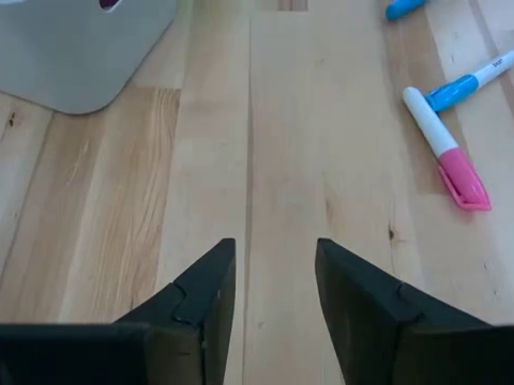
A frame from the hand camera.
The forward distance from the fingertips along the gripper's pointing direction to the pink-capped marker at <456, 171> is 87 millimetres.
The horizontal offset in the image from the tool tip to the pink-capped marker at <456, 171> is 105 millimetres right.
